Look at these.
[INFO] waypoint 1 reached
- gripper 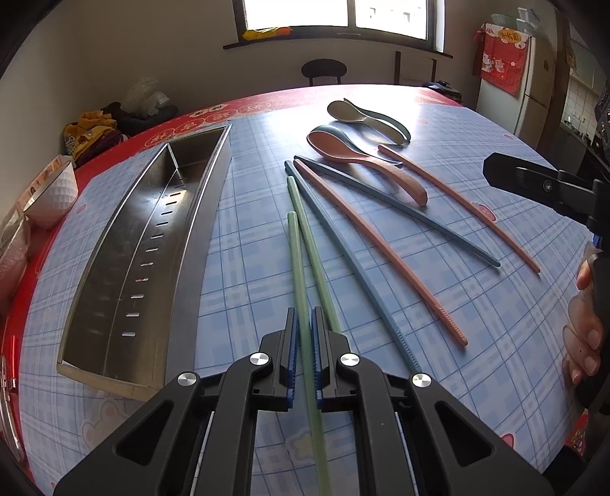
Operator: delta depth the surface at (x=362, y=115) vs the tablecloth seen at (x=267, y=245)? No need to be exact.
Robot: 123 millimetres.
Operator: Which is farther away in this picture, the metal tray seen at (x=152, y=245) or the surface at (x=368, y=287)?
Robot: The metal tray seen at (x=152, y=245).
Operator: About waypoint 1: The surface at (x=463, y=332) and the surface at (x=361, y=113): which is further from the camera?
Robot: The surface at (x=361, y=113).
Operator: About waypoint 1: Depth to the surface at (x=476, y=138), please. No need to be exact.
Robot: 302 millimetres.
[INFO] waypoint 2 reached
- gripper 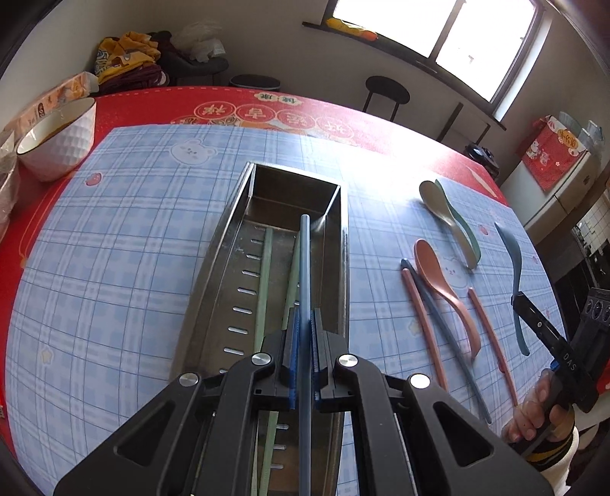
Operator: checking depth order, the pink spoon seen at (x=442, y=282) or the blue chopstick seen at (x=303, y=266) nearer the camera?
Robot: The blue chopstick.
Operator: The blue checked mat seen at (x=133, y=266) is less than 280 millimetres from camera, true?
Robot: Yes.
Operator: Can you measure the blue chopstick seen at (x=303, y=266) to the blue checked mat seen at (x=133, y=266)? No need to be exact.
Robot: 144 millimetres.
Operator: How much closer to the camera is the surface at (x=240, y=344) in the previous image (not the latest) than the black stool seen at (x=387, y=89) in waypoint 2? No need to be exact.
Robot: 801 millimetres.
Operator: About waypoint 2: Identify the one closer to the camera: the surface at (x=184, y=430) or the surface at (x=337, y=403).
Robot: The surface at (x=184, y=430).
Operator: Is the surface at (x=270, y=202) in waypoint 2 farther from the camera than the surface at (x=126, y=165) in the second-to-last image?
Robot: No.
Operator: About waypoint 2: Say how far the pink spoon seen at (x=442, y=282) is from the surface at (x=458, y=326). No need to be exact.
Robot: 54 millimetres.
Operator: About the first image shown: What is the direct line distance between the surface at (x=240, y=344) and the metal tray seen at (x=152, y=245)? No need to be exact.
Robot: 130 millimetres.
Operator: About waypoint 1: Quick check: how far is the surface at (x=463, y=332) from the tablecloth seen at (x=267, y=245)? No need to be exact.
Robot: 148 millimetres.
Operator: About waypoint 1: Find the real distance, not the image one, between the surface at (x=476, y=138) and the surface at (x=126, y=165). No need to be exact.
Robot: 651 millimetres.
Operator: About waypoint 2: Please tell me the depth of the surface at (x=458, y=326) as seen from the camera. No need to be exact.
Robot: 209 millimetres.
